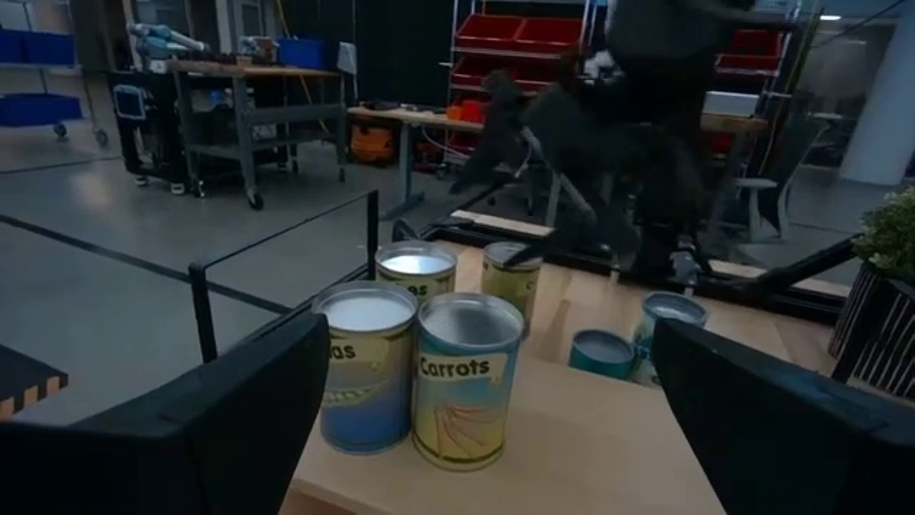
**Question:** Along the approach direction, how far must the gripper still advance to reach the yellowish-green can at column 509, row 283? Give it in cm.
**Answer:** 37.9 cm.

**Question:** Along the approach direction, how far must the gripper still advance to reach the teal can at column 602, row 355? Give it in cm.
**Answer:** 31.3 cm.

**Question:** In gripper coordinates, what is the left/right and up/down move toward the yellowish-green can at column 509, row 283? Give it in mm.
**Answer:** It's 43 mm to the right and 143 mm down in the gripper's frame.

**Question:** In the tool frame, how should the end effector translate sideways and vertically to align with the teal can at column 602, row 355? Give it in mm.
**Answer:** To center the teal can at column 602, row 355 on the tool axis, the gripper moves 133 mm to the right and 194 mm down.

